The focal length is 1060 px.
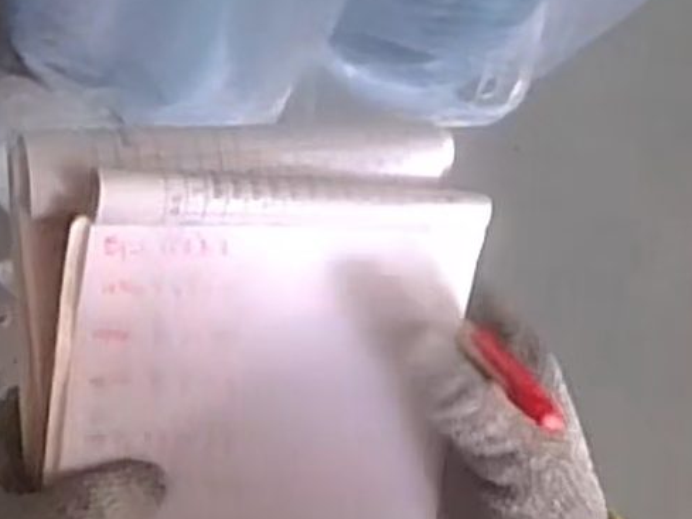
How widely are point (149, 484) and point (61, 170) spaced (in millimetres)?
106

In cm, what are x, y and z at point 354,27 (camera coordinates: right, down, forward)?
(0.9, -28.7, 134.4)

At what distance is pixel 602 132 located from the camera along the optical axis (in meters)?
2.024

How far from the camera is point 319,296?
0.354 meters

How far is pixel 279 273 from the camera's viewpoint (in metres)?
0.345

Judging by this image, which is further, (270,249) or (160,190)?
(270,249)

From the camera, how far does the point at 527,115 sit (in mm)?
2100

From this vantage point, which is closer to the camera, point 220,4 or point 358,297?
point 358,297

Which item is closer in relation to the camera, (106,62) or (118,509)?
(118,509)

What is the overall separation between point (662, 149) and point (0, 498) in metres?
1.777

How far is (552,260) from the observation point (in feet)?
7.030

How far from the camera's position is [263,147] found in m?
0.333

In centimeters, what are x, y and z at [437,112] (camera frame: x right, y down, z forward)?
(12.1, -19.6, 145.6)

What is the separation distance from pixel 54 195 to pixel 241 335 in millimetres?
78

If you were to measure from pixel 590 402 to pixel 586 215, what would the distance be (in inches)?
19.00

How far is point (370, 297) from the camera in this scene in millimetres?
362

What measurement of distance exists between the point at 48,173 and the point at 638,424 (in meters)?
1.508

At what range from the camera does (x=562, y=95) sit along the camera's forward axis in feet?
6.689

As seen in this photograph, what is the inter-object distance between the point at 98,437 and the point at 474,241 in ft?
0.465

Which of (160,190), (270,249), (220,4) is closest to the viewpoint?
(160,190)

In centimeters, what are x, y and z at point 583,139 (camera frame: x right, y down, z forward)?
(44.0, -22.2, 204.2)

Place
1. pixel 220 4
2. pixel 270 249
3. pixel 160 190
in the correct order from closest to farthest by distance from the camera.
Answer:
pixel 160 190, pixel 270 249, pixel 220 4

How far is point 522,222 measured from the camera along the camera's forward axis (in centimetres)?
218.5
